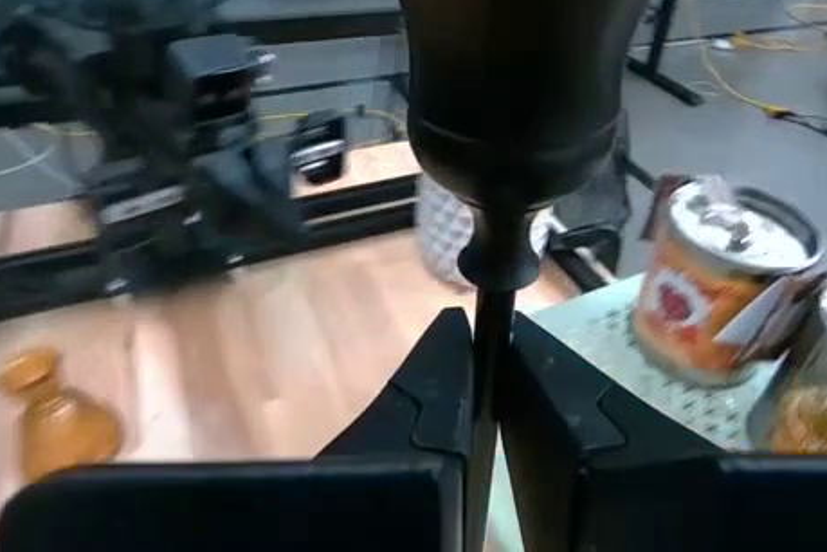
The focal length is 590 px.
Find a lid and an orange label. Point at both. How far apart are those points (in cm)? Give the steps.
Lid: at (737, 222), depth ≈ 30.9 cm
Orange label: at (694, 300), depth ≈ 30.2 cm
Gap in the image plane ≈ 4.8 cm
Depth gap = 30.9 - 30.2 = 0.7 cm
Total distance = sqrt(gap in the image plane^2 + depth gap^2) = sqrt(4.8^2 + 0.7^2) = 4.9 cm
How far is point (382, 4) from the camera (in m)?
0.907
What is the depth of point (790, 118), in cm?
304.8
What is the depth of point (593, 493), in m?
0.056
